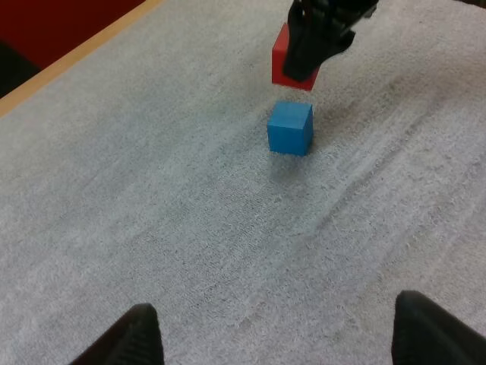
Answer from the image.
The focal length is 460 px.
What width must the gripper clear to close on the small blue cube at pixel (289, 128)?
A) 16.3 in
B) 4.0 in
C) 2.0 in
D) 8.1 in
C
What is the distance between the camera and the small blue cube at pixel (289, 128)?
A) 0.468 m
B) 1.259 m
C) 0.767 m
A
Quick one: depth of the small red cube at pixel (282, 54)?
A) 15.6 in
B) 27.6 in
A
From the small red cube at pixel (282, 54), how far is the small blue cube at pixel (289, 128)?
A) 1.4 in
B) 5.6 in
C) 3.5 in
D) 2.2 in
C
